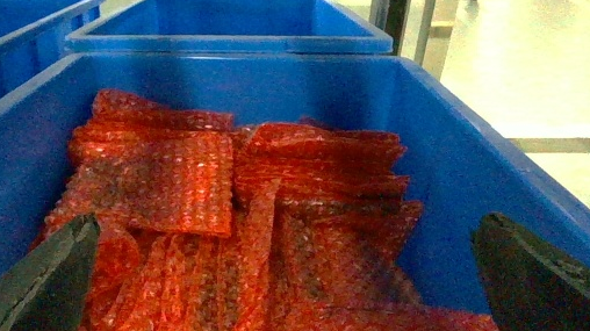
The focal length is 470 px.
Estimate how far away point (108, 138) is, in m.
0.427
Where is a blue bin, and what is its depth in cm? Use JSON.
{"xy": [178, 23], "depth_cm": 92.5}
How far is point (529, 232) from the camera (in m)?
0.091
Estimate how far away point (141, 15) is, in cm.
79.3
